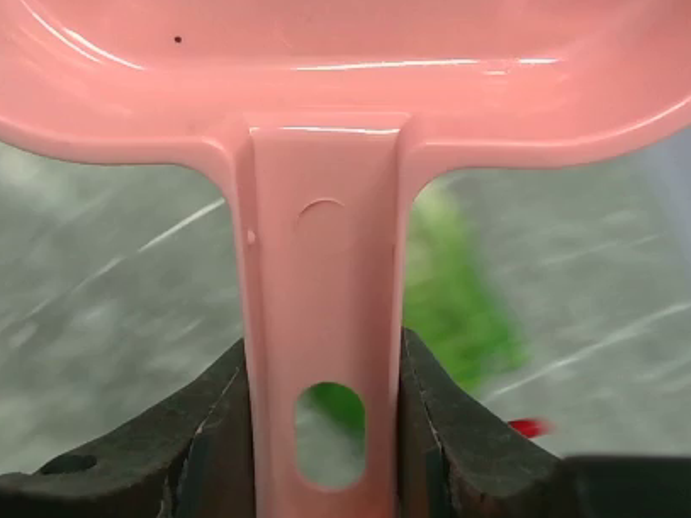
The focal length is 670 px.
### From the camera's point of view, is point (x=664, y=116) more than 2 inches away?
yes

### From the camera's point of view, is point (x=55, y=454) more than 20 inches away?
no

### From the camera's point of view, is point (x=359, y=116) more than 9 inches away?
no

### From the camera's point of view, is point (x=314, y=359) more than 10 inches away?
no

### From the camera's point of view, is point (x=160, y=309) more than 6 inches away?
yes

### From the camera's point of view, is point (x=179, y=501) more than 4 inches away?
no

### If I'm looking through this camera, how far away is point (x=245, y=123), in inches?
roughly 4.1 inches

